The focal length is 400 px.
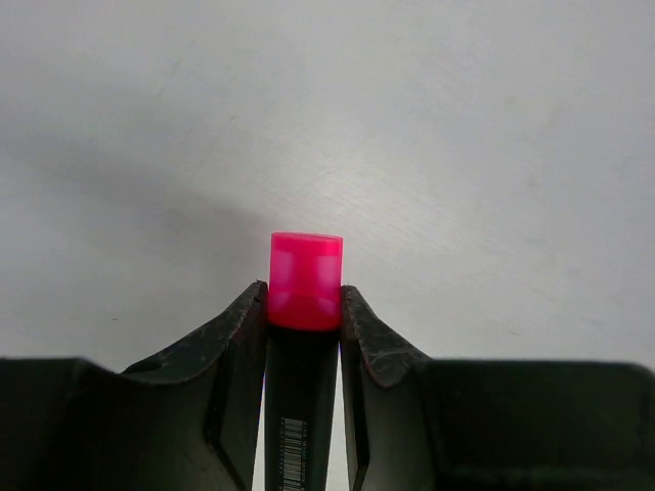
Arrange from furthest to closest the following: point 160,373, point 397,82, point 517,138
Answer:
point 517,138, point 397,82, point 160,373

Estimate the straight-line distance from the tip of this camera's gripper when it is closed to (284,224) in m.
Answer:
0.07

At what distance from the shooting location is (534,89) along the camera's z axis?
228 mm

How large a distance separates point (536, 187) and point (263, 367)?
0.20m

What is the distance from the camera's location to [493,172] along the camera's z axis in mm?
232

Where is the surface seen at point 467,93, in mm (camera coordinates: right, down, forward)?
(81, -86, 220)

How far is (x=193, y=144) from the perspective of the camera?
0.637 ft

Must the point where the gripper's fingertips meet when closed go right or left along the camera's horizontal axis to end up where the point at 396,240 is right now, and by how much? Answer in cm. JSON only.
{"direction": "right", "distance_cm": 4.8}

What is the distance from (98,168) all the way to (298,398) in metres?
0.14

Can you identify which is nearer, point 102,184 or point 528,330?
point 102,184

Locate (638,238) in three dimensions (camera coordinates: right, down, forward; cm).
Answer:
(21.1, -0.7, 26.3)

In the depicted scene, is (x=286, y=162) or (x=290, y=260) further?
(x=286, y=162)

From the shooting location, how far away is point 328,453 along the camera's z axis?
15.3 cm

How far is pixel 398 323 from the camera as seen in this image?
23.5 centimetres

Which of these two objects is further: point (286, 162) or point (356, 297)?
point (286, 162)

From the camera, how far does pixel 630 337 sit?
0.28 metres

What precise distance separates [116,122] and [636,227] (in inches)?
12.40

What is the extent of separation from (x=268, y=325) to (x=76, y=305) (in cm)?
12.1

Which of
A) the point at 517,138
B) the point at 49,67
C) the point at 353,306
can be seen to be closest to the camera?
the point at 353,306

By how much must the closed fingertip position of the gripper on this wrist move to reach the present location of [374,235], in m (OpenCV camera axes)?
(0.035, -0.024, 0.073)

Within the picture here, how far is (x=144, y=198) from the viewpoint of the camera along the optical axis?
194 mm

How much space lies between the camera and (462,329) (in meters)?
0.25

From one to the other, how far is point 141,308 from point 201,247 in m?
0.04

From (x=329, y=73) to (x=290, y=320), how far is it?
0.429 ft

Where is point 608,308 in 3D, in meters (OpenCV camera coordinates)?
(0.195, 0.040, 0.268)

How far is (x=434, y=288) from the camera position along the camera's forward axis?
23.6 cm

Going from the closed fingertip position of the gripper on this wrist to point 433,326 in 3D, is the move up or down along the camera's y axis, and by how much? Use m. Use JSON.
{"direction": "down", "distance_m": 0.030}
